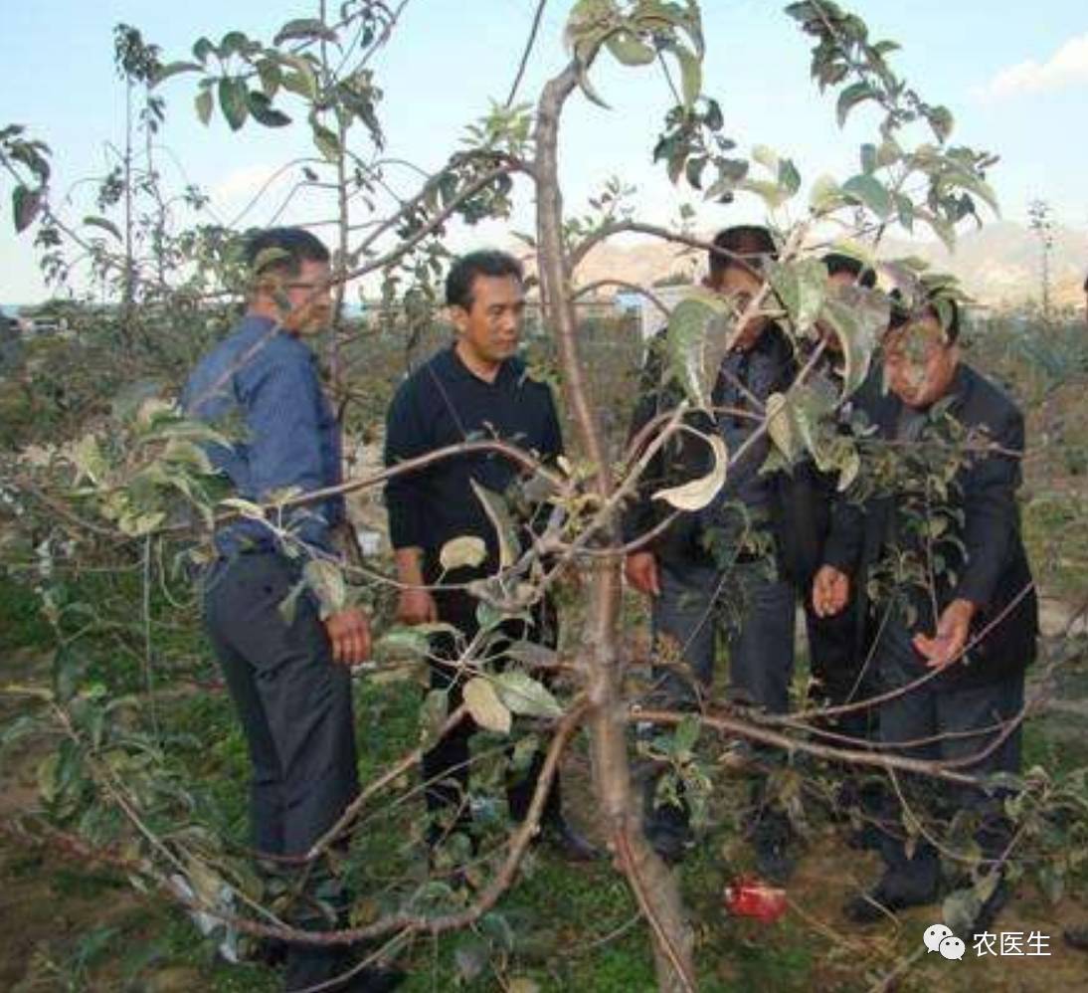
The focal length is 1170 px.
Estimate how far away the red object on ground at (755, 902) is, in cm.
318.4
